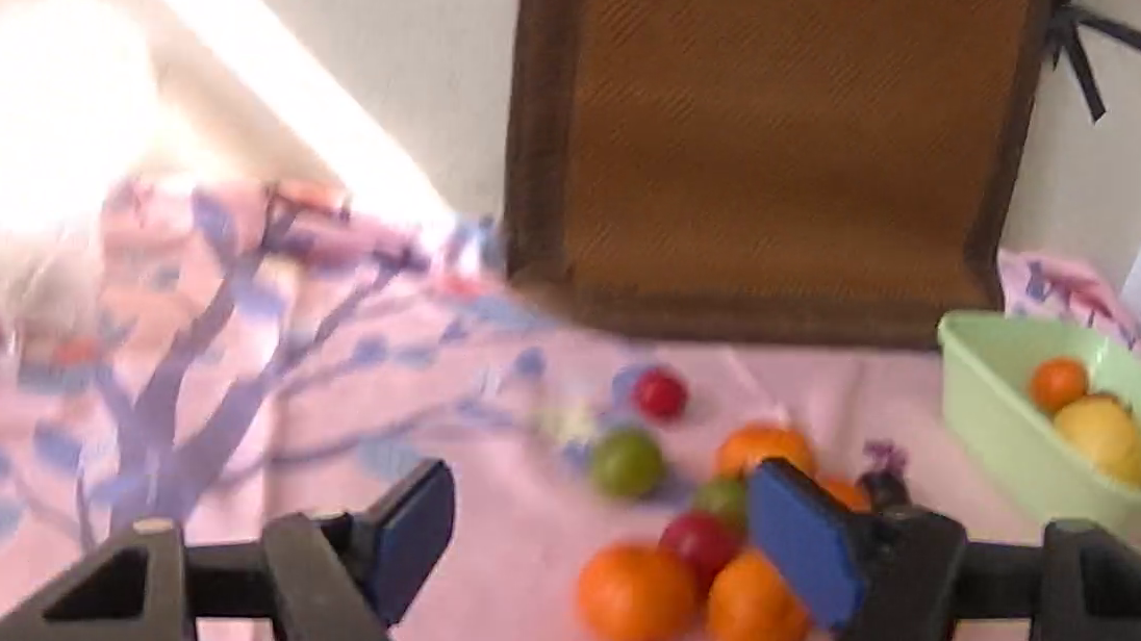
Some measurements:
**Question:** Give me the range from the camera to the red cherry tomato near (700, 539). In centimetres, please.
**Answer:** Approximately 25.9 centimetres.

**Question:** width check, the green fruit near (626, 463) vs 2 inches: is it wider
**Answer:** No

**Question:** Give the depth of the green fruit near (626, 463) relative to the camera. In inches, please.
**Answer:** 11.7 inches.

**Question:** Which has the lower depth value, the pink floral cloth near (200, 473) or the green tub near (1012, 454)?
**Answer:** The pink floral cloth.

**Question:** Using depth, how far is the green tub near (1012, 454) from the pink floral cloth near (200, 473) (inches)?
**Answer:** 14.5 inches

